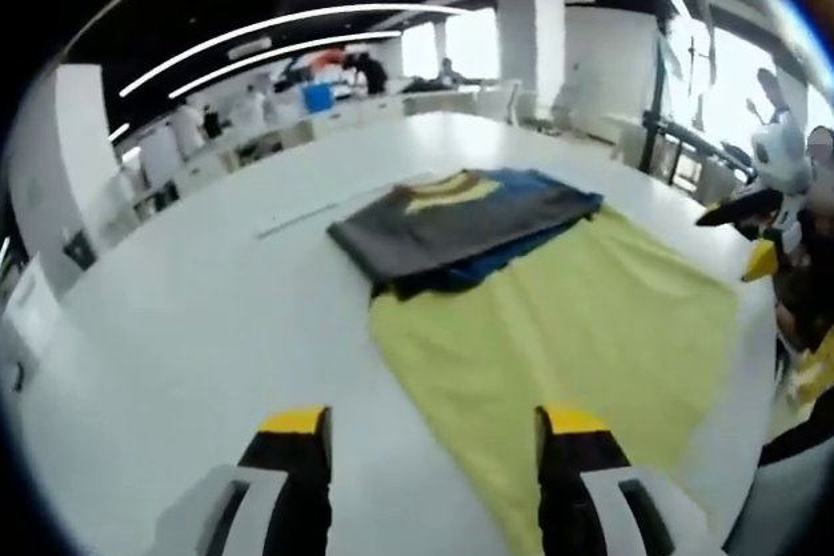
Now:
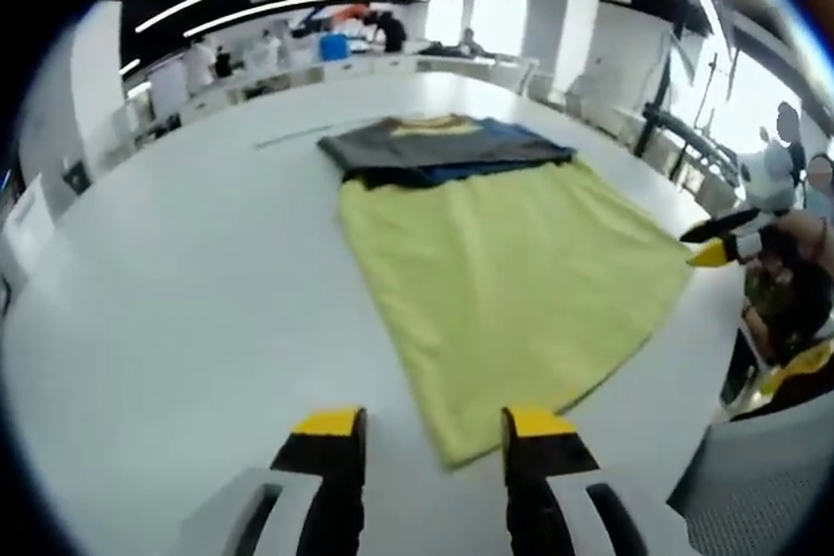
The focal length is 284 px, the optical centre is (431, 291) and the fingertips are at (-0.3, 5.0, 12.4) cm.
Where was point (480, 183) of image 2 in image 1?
[521, 266]
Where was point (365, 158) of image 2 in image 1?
[391, 257]
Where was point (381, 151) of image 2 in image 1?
[405, 242]
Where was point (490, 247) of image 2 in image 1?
[549, 350]
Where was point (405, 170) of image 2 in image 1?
[441, 270]
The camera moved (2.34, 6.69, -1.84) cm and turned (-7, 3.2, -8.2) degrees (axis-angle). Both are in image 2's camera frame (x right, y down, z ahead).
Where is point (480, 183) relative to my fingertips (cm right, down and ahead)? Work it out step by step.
Match in image 1: (521, 266)
Lens distortion: too large to triangulate
Depth ≈ 26.0 cm
Right of the camera ≈ 4.7 cm
Down from the camera ≈ -10.5 cm
From the fingertips = (right, down, depth) - fingertips = (4.7, -10.5, 26.0) - (-0.3, 5.0, 12.4) = (5.0, -15.5, 13.6) cm
Would closing now pinch that exact spot? no
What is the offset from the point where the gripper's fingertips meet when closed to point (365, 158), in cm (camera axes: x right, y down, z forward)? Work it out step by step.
Match in image 1: (391, 257)
Lens distortion: too large to triangulate
Depth ≈ 26.6 cm
Right of the camera ≈ -6.9 cm
Down from the camera ≈ -13.8 cm
From the fingertips = (right, down, depth) - fingertips = (-6.9, -13.8, 26.6) - (-0.3, 5.0, 12.4) = (-6.6, -18.8, 14.2) cm
Would closing now pinch that exact spot? no
